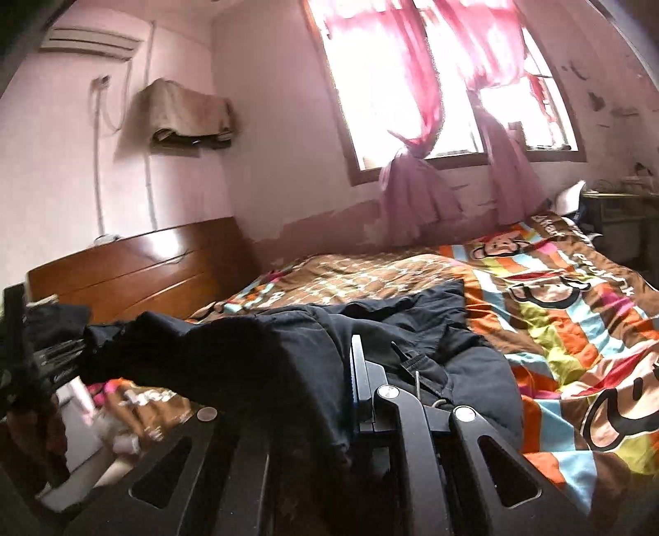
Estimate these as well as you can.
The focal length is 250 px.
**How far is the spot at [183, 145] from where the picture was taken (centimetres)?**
around 132.3 cm

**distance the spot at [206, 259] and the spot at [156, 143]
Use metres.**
around 0.843 m

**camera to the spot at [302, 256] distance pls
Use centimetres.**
around 174.7 cm

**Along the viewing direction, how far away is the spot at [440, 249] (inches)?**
around 48.7 in

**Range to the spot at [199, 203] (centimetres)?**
around 148.1 cm

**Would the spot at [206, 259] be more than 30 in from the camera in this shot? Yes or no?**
yes

